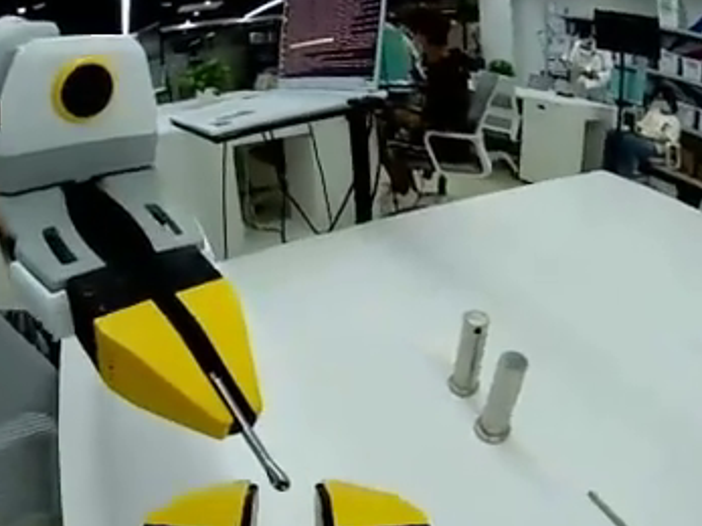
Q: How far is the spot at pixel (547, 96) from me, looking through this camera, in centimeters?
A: 320.8 cm.
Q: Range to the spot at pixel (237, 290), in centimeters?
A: 45.9 cm.
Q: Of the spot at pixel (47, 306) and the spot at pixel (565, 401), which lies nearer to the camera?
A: The spot at pixel (47, 306).
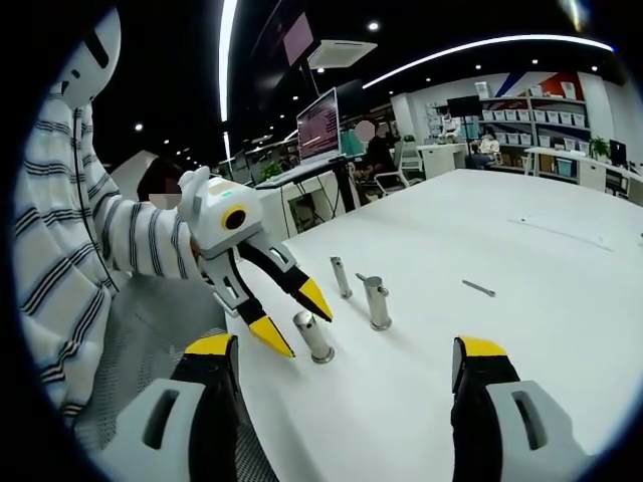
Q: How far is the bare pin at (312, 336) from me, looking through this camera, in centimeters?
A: 19.3 cm.
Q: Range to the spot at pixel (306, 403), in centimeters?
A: 16.4 cm.
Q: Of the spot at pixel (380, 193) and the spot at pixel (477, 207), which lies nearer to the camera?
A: The spot at pixel (477, 207).
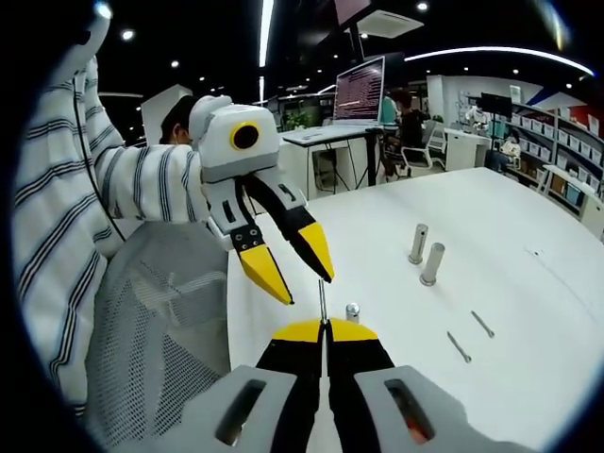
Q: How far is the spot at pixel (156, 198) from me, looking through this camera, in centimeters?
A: 21.3 cm.
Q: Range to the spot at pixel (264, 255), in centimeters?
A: 13.8 cm.
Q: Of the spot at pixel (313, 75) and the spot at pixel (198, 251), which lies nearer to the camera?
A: The spot at pixel (198, 251).
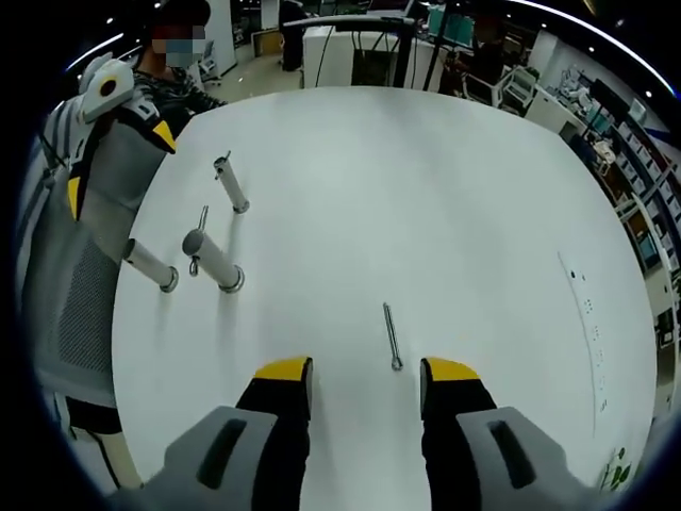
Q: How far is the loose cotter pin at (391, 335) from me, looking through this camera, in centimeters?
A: 16.1 cm.
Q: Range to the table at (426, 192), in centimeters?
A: 23.4 cm.
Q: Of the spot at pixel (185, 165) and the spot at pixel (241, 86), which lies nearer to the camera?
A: The spot at pixel (185, 165).
